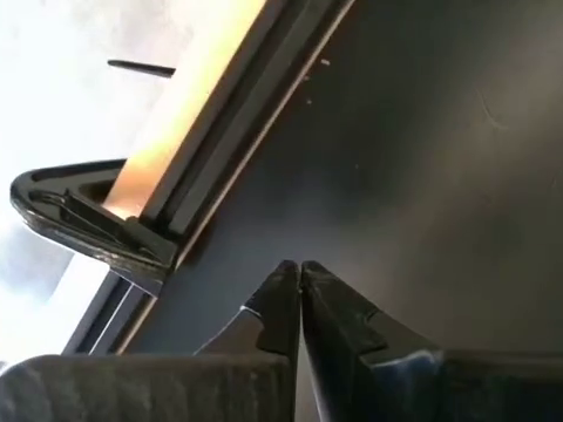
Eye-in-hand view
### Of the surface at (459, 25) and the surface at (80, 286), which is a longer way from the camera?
The surface at (80, 286).

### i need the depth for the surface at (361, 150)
0.142 m.

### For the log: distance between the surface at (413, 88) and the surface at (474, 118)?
0.023 m.

